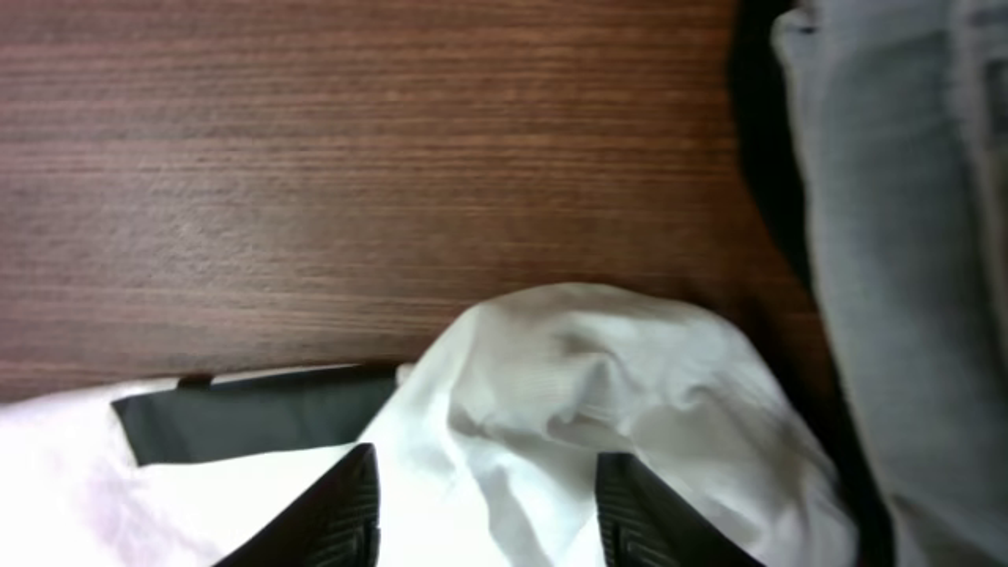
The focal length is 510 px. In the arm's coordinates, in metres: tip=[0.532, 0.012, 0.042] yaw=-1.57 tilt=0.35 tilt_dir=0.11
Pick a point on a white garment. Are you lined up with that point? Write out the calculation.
White garment: at (575, 370)
Spot straight below the gripper: (502, 424)
Offset right in the picture: about 0.016 m
Offset up in the picture: about 0.013 m
Picture right, in the arm's axes = (cos(yaw), sin(yaw)) = (cos(-1.57), sin(-1.57)) = (0.001, -1.000)
Picture up, in the arm's axes = (-sin(yaw), cos(yaw)) = (1.000, 0.001)
Move = offset right * picture right + offset up * picture up = 0.016 * (0.001, -1.000) + 0.013 * (1.000, 0.001) = (0.013, -0.016) m
Target = tip + move = (0.532, 0.012) + (0.013, -0.016) = (0.545, -0.004) m
Length of the move = sqrt(0.013^2 + (-0.016)^2) = 0.021 m
Lined up (within 0.02 m)? 0.021 >= 0.02, so no
